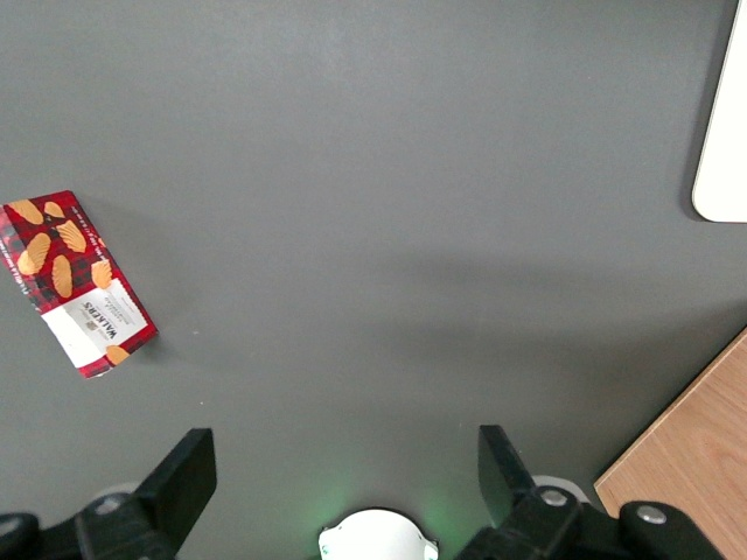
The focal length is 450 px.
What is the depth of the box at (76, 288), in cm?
49.7
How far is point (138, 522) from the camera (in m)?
0.10
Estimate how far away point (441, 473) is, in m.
0.67
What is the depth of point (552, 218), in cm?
53.8
